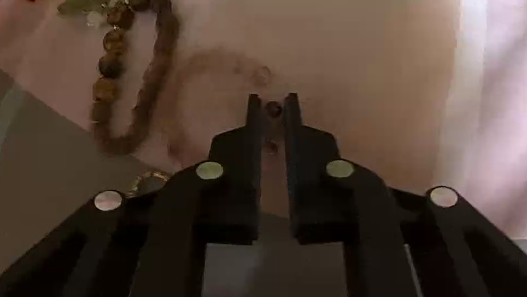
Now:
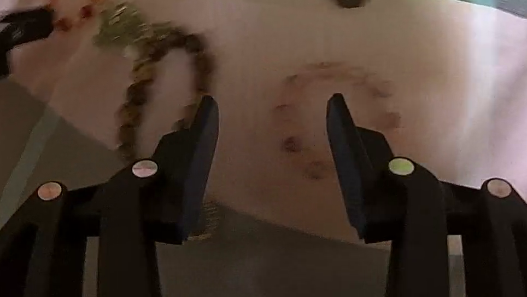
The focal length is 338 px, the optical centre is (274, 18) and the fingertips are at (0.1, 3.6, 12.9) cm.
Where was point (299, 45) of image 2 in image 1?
[270, 6]
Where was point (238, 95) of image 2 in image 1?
[205, 59]
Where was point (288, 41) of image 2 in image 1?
[259, 3]
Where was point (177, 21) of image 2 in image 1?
out of view
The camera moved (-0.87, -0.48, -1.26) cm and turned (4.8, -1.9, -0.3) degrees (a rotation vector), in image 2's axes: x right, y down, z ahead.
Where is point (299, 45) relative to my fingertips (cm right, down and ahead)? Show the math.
In image 1: (270, 6)
Lens distortion: small
Corrected for the turn = (270, 6) rotated by (-4.8, 1.9, 0.3) degrees = (281, 34)
Disparity in x = 281 - 299 = -18 px
Pixels from centre = 281 - 274 = 7 px
Depth = (focal length × move right - pixels from centre × move ahead) / disparity = (338 × (-0.87) - 7 × (-1.26)) / (-18) = (-294.06 - (-8.82)) / (-18) = -285.24 / (-18) = 15.8 cm
Right of the camera = (x - centre x) × depth / focal length = (299 - 274) × 15.8 / 338 = 1.2 cm
Down from the camera = (y - centre y) × depth / focal length = (45 - 18) × 15.8 / 338 = 1.3 cm
Offset = (right, down, depth) - fingertips = (1.2, 1.3, 15.8) - (0.1, 3.6, 12.9) = (1.1, -2.3, 2.9) cm
Between the fingers? no
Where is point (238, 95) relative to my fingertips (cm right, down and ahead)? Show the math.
In image 1: (205, 59)
Lens distortion: small
Corrected for the turn = (205, 59) rotated by (-4.8, 1.9, 0.3) degrees = (215, 87)
Disparity in x = 215 - 238 = -23 px
Pixels from centre = 215 - 274 = -59 px
Depth = (focal length × move right - pixels from centre × move ahead) / disparity = (338 × (-0.87) - (-59) × (-1.26)) / (-23) = (-294.06 - 74.34) / (-23) = -368.4 / (-23) = 16.0 cm
Right of the camera = (x - centre x) × depth / focal length = (238 - 274) × 16.0 / 338 = -1.7 cm
Down from the camera = (y - centre y) × depth / focal length = (95 - 18) × 16.0 / 338 = 3.6 cm
Offset = (right, down, depth) - fingertips = (-1.7, 3.6, 16.0) - (0.1, 3.6, 12.9) = (-1.8, 0.0, 3.1) cm
Between the fingers? no
